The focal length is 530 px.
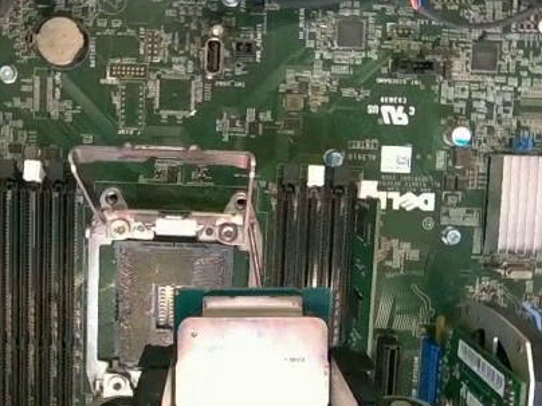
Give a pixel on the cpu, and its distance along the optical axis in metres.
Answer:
[251, 393], 0.149 metres

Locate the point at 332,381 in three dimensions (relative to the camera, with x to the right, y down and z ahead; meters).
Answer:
(0.015, 0.046, 0.142)

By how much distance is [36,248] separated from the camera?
0.228 metres

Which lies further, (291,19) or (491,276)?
(491,276)

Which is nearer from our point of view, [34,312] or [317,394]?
[317,394]

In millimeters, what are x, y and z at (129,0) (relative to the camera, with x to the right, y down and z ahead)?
(-61, -87, 219)

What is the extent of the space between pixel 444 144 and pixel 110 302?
16.3 cm

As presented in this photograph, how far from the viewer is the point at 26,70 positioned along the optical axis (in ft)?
0.719

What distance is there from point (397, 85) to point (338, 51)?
3.0 centimetres

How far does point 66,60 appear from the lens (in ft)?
0.703

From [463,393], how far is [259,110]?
139mm

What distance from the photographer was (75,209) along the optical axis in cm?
22.8

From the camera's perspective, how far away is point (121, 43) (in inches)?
8.71

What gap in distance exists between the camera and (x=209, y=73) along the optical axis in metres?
0.214

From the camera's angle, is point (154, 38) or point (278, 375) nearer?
point (278, 375)

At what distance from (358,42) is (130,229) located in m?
0.128

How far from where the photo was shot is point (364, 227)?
22.0cm

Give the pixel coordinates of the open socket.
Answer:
[160,298]

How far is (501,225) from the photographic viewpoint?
0.234 metres
